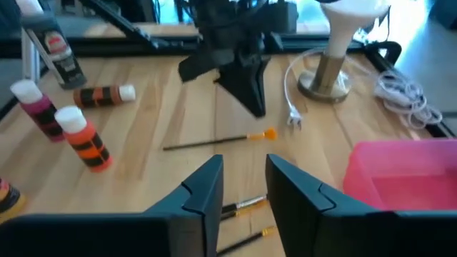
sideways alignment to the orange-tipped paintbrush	right 5.8 cm
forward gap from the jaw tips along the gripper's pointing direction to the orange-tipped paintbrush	24.9 cm
